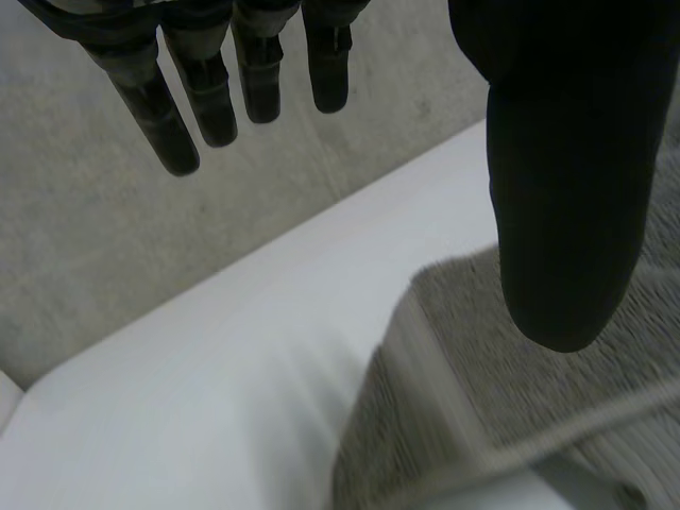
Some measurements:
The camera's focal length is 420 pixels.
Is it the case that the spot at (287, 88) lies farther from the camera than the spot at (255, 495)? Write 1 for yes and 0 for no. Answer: 1
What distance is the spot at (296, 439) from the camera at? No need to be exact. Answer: From the lens, the spot at (296, 439) is about 0.29m away.
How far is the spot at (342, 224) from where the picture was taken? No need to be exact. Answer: Measured from the camera, the spot at (342, 224) is 0.61m away.
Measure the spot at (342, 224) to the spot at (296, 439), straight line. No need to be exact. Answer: The real-world distance between the spot at (342, 224) and the spot at (296, 439) is approximately 0.37m.
